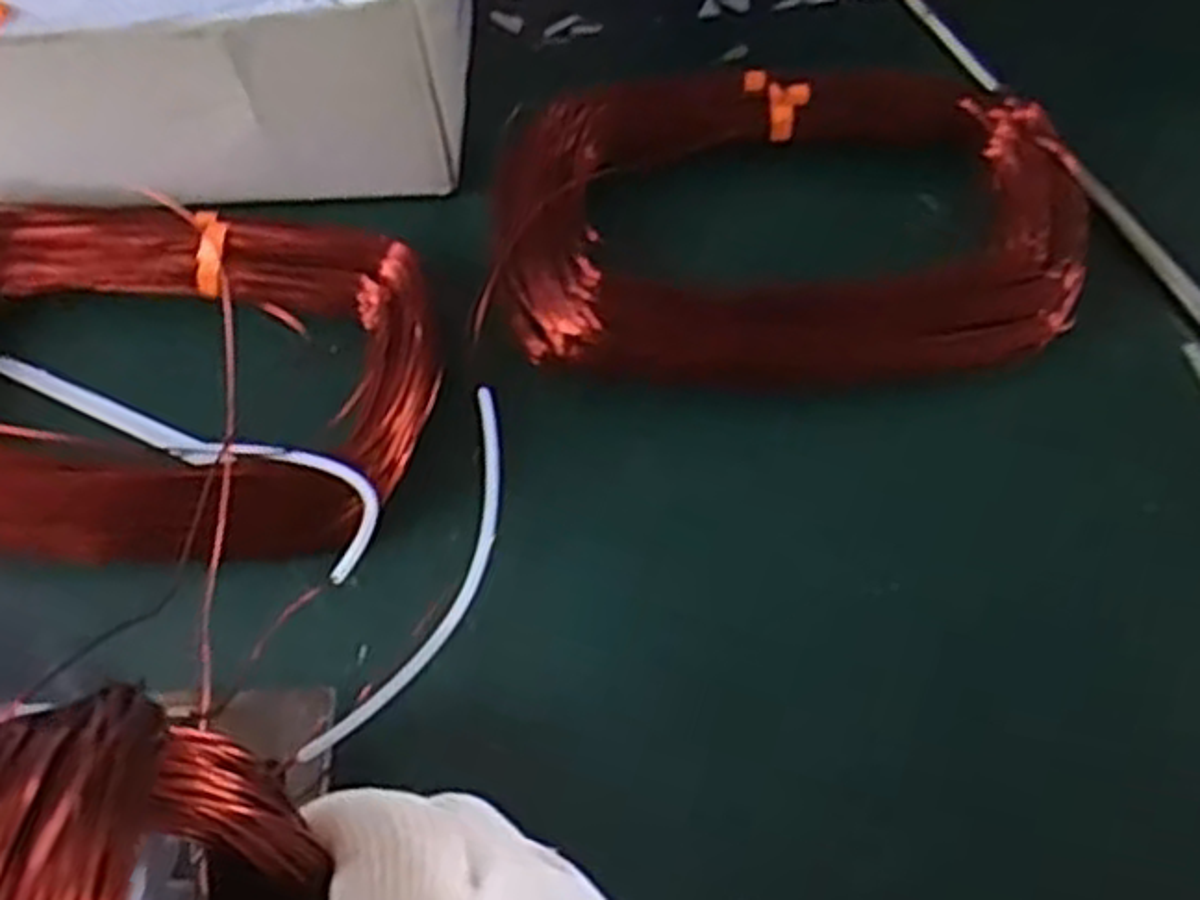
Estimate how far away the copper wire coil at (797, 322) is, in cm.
36.9
